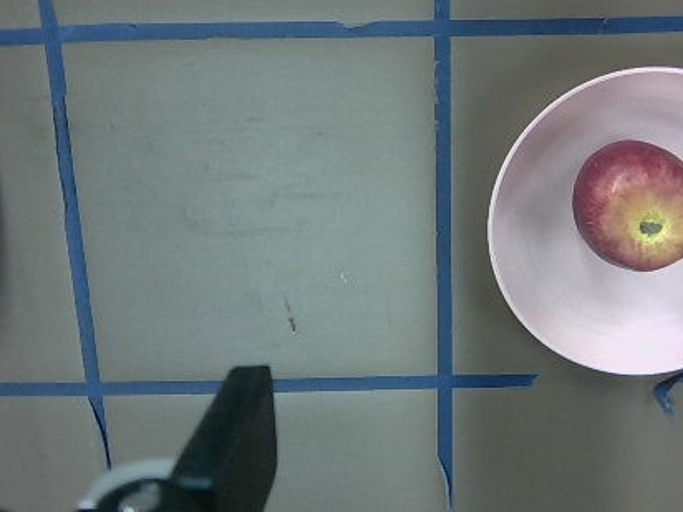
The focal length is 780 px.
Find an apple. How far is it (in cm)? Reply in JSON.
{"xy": [637, 196], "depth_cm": 42.5}
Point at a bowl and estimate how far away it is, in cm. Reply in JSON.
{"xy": [607, 317], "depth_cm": 51.2}
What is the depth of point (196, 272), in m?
0.507
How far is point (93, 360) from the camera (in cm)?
52.0
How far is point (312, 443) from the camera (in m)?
0.537
